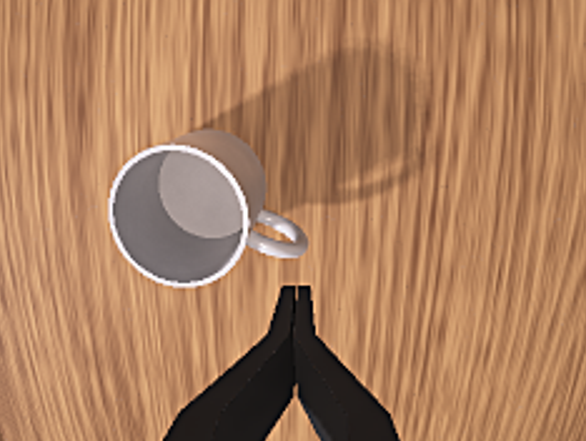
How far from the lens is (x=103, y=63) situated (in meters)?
0.330

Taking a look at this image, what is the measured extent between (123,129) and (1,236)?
15.9cm

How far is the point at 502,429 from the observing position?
1.317 feet

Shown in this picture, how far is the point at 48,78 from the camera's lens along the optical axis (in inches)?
13.20

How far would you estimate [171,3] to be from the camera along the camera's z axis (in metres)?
0.315

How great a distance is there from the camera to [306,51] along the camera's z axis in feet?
1.050

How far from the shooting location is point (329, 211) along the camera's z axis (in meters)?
0.351

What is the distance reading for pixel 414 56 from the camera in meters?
0.316

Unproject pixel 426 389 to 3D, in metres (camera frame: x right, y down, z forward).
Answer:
(0.112, 0.147, 0.390)

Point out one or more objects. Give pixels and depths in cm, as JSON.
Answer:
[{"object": "mug", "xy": [194, 209], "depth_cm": 35.2}]

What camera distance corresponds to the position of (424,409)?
396 mm

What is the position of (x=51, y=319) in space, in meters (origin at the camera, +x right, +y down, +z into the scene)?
(-0.215, 0.093, 0.394)
